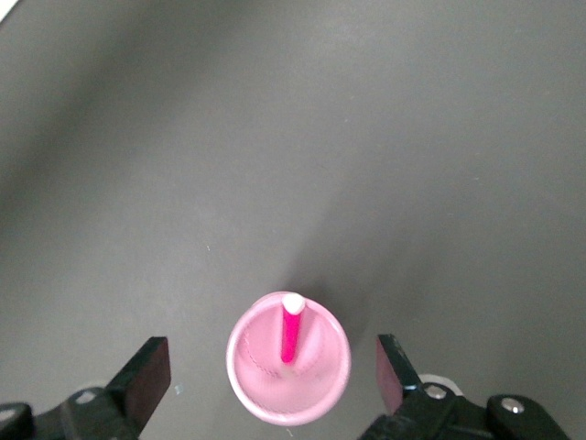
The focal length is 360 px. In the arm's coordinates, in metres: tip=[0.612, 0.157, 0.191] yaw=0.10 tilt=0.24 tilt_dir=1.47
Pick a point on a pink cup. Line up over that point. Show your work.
Pink cup: at (286, 394)
Where the gripper would land: (277, 317)
Offset right in the picture ≈ 0.006 m
Offset up in the picture ≈ -0.058 m
Picture right, in the arm's axes = (cos(yaw), sin(yaw)) = (cos(0.10), sin(0.10)) = (0.995, 0.100)
Picture up, in the arm's axes = (-sin(yaw), cos(yaw)) = (-0.100, 0.995)
Move = offset right × picture right + offset up × picture up = 0.006 × (0.995, 0.100) + (-0.058) × (-0.100, 0.995) = (0.012, -0.057) m
Target = tip + move = (0.612, 0.157) + (0.012, -0.057) = (0.624, 0.100) m
Length of the move = √(0.012² + (-0.057)²) = 0.058 m
Already lined up (within 0.02 m)? 0.058 ≥ 0.02, so no
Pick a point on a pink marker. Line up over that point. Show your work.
Pink marker: at (294, 302)
Where the gripper would land: (277, 317)
Offset right in the picture ≈ 0.013 m
Offset up in the picture ≈ 0.019 m
Picture right, in the arm's axes = (cos(yaw), sin(yaw)) = (cos(0.10), sin(0.10)) = (0.995, 0.100)
Picture up, in the arm's axes = (-sin(yaw), cos(yaw)) = (-0.100, 0.995)
Move = offset right × picture right + offset up × picture up = 0.013 × (0.995, 0.100) + 0.019 × (-0.100, 0.995) = (0.011, 0.020) m
Target = tip + move = (0.612, 0.157) + (0.011, 0.020) = (0.623, 0.177) m
Length of the move = √(0.011² + 0.020²) = 0.023 m
Already lined up (within 0.02 m)? 0.023 ≥ 0.02, so no
